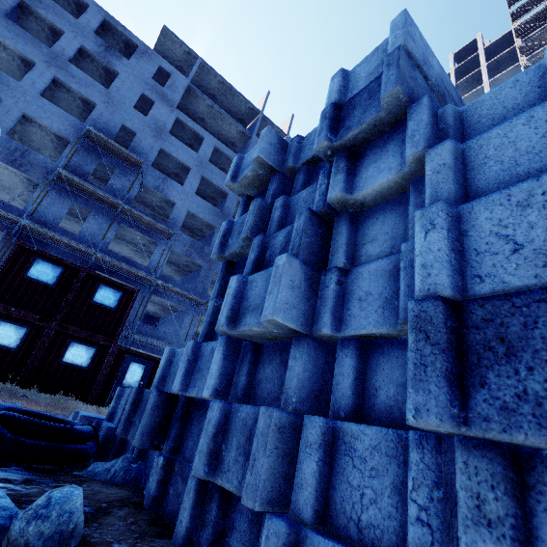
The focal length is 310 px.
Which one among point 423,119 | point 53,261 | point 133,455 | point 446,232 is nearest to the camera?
point 446,232

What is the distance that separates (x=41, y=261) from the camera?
41.2 feet

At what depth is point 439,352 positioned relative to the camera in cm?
87

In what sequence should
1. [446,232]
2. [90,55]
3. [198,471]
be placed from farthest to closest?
1. [90,55]
2. [198,471]
3. [446,232]

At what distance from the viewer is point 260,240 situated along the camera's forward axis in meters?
2.19

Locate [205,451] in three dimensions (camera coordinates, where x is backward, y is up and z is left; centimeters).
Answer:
(-160, -93, 35)

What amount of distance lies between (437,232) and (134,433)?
2.48 m

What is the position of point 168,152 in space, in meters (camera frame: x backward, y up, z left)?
(-26.73, 10.30, 8.98)

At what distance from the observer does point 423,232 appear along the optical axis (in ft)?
3.62

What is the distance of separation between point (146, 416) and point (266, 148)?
2297 mm

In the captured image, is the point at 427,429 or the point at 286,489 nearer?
the point at 427,429

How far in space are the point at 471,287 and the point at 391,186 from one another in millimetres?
811

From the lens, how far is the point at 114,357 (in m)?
13.3

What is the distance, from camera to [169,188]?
2589 centimetres

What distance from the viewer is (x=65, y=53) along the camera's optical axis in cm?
2325

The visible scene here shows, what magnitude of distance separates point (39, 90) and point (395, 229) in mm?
28755

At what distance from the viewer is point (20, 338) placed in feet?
38.0

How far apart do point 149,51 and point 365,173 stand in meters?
34.4

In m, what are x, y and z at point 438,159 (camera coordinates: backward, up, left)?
(-1.29, 0.47, -0.69)

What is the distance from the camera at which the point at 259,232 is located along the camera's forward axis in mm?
2370

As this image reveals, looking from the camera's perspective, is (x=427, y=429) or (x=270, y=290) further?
(x=270, y=290)

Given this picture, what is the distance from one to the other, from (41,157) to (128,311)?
14304mm

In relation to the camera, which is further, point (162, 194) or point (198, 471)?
point (162, 194)
